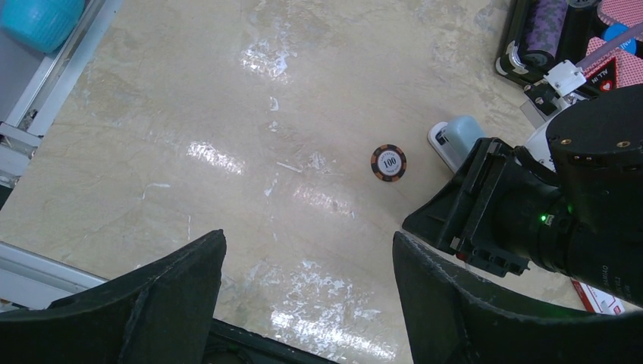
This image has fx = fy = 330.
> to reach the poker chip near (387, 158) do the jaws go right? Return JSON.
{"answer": true}
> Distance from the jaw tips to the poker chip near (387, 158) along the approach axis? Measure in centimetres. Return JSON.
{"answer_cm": 17.1}
